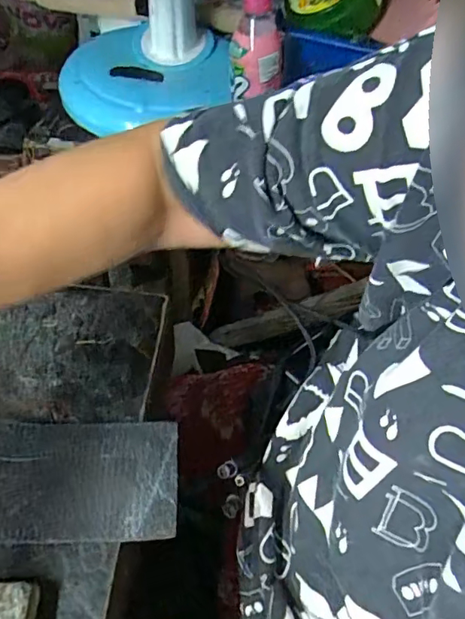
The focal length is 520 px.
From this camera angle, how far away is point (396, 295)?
32.4cm

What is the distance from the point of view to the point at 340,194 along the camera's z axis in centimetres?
26.0

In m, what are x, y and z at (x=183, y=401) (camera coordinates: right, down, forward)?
(-0.059, 0.110, 0.625)

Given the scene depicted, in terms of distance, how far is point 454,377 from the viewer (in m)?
0.246

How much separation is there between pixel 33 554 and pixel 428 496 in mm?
232

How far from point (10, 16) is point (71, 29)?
219 mm

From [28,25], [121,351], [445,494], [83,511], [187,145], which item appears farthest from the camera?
[28,25]

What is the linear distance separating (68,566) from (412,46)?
13.33 inches

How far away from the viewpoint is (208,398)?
0.598 m

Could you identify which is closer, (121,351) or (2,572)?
(2,572)

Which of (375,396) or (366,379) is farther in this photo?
(366,379)

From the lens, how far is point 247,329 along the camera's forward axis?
3.725 ft

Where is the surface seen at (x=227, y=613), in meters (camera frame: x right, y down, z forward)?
(-0.004, 0.267, 0.463)

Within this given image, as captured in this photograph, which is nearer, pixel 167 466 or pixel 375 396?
pixel 375 396

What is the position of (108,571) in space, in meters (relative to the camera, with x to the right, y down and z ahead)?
(-0.074, 0.157, 0.315)

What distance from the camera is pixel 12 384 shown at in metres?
0.382

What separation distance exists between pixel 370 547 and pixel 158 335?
8.32 inches

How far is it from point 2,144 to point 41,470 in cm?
79.5

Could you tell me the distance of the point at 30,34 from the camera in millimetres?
1824

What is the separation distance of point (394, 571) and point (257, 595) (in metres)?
0.137

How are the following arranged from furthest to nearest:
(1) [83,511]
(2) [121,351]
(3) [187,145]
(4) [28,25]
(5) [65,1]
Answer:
(4) [28,25] → (5) [65,1] → (2) [121,351] → (1) [83,511] → (3) [187,145]

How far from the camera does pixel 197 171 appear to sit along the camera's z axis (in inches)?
11.39

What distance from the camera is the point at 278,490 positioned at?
0.398 metres
